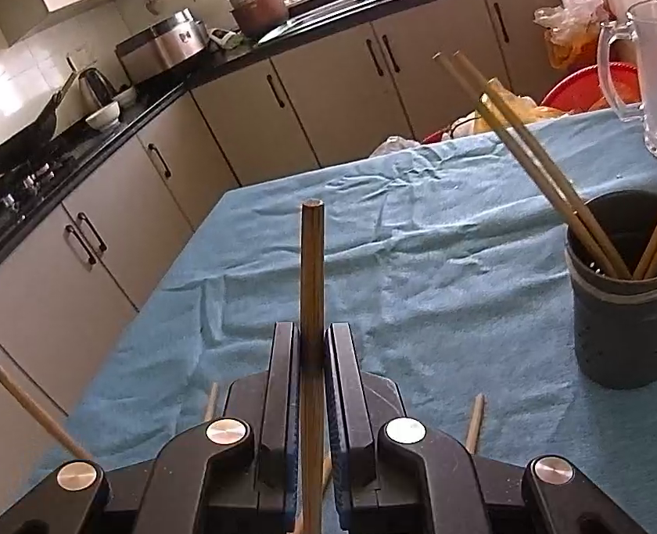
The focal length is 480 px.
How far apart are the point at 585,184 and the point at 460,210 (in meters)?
0.134

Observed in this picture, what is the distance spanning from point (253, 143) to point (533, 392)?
1599 mm

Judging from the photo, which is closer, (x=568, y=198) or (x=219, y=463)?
(x=219, y=463)

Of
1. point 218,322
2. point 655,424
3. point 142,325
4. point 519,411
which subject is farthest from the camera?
point 142,325

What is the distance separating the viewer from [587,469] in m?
0.234

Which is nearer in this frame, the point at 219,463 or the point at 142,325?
the point at 219,463

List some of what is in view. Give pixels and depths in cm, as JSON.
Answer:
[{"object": "dark round holder", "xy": [632, 297], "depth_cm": 21.0}]

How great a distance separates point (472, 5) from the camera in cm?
123.2

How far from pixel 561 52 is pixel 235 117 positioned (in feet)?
3.741

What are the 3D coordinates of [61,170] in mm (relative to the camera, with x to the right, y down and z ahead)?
(-748, -255, 1178)

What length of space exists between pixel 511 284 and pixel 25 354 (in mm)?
1049

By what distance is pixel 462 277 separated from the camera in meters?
0.402

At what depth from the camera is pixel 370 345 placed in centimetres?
38.4

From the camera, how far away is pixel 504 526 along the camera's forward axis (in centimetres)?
6.9

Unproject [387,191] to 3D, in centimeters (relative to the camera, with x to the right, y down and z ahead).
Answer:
(7.0, -8.7, 55.8)

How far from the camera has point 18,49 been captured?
4.817 feet

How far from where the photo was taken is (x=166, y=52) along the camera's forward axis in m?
1.534

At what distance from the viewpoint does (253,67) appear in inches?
60.22
